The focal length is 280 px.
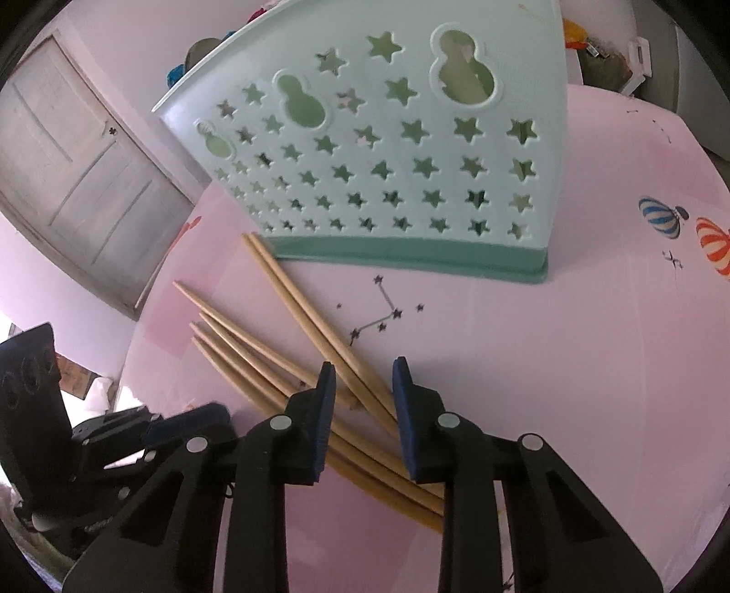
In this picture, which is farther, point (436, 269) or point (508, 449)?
point (436, 269)

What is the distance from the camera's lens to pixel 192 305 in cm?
21.5

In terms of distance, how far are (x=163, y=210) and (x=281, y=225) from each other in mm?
1764

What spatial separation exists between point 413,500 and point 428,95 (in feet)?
0.484

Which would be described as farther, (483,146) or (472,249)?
(472,249)

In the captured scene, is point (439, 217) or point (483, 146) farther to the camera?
point (439, 217)

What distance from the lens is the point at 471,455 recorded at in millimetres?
62

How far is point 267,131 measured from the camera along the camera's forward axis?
9.7 centimetres

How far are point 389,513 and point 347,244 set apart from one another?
139 millimetres

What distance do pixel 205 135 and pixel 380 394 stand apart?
15.2cm

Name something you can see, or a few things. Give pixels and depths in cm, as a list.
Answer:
- star-punched holder (388,151): 9.3 cm
- desk (570,365): 9.8 cm

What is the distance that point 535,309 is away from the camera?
11.7 centimetres

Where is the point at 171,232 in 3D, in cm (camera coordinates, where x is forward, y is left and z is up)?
(145.6, 122.1, 44.0)

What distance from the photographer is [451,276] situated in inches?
5.60

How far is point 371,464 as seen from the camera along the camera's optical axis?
0.108 m

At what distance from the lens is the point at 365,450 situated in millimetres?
111

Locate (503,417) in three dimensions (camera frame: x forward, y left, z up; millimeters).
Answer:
(100, -59, -49)

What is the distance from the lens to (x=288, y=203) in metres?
0.141
